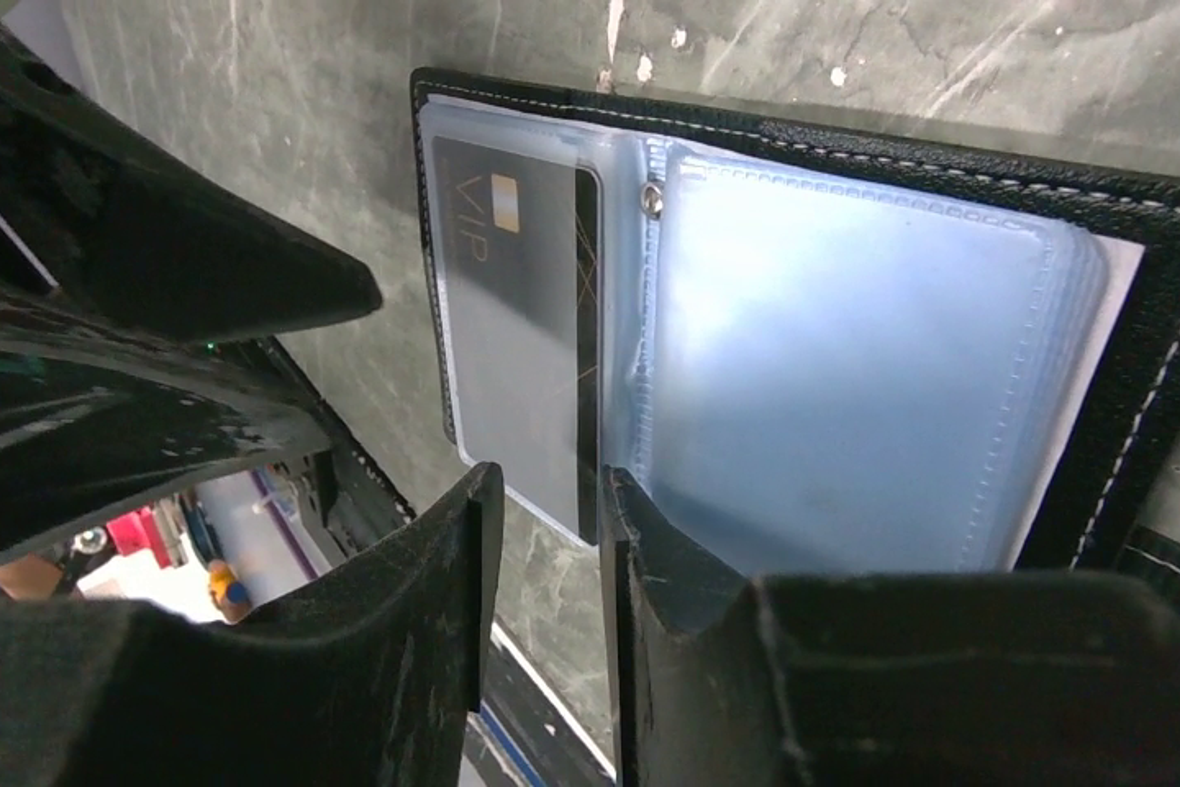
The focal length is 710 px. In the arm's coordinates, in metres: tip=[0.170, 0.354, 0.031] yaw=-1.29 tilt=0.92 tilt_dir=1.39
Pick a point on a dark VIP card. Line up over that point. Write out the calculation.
Dark VIP card: pixel (515, 200)
Spot straight below the gripper: (588, 461)
Offset right in the picture ≈ -0.021 m
Offset up in the picture ≈ 0.052 m
Picture right, in the arm's axes = (cos(yaw), sin(yaw)) = (cos(-1.29), sin(-1.29)) = (0.277, -0.961)
Picture up, in the arm's axes = (-sin(yaw), cos(yaw)) = (0.961, 0.277)
Move = offset right * picture right + offset up * picture up = -0.021 * (0.277, -0.961) + 0.052 * (0.961, 0.277) = (0.044, 0.035) m
Goal = tip + move = (0.170, 0.354) + (0.044, 0.035) = (0.214, 0.389) m
Distance to move = sqrt(0.044^2 + 0.035^2) = 0.056 m
Lined up already (within 0.02 m)? 0.056 >= 0.02, so no
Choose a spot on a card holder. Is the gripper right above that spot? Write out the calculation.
Card holder: pixel (925, 397)
Spot straight below the gripper: (588, 461)
Offset right in the picture ≈ 0.064 m
Offset up in the picture ≈ 0.042 m
Picture right, in the arm's axes = (cos(yaw), sin(yaw)) = (cos(-1.29), sin(-1.29)) = (0.277, -0.961)
Picture up, in the arm's axes = (-sin(yaw), cos(yaw)) = (0.961, 0.277)
Move = offset right * picture right + offset up * picture up = 0.064 * (0.277, -0.961) + 0.042 * (0.961, 0.277) = (0.058, -0.050) m
Goal = tip + move = (0.170, 0.354) + (0.058, -0.050) = (0.228, 0.304) m
Distance to move = sqrt(0.058^2 + (-0.050)^2) = 0.077 m
Lined up (within 0.02 m)? 0.077 >= 0.02, so no
